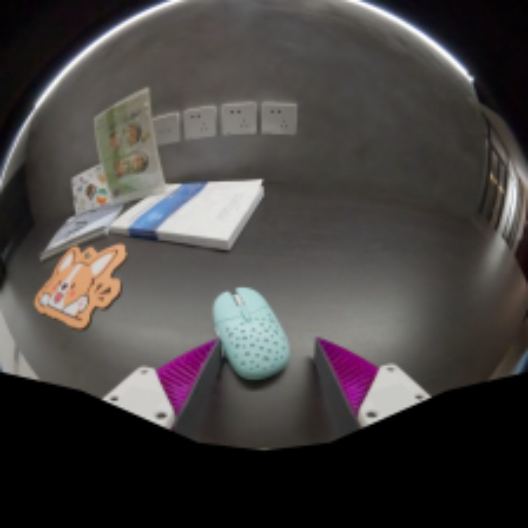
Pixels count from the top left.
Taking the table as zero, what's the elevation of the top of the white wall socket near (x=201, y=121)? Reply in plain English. The top of the white wall socket near (x=201, y=121) is 23 centimeters above the table.
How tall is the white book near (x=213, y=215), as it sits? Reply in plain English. The white book near (x=213, y=215) stands 3 centimeters high.
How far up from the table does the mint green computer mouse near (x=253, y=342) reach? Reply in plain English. The mint green computer mouse near (x=253, y=342) stands 5 centimeters high.
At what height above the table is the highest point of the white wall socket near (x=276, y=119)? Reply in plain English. Measured up from the table, the highest point of the white wall socket near (x=276, y=119) is at 23 centimeters.
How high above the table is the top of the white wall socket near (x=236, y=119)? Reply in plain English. The top of the white wall socket near (x=236, y=119) is 23 centimeters above the table.
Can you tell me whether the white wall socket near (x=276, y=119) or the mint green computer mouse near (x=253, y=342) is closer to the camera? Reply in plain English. Looking at the white wall socket near (x=276, y=119) and the mint green computer mouse near (x=253, y=342), the camera sits closer to the mint green computer mouse.
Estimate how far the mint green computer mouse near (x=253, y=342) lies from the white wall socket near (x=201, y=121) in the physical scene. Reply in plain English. The mint green computer mouse near (x=253, y=342) lies at a distance from the white wall socket near (x=201, y=121) of about 53 centimeters.
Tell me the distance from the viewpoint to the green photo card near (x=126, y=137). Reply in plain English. The green photo card near (x=126, y=137) lies at roughly 36 centimeters from the camera.
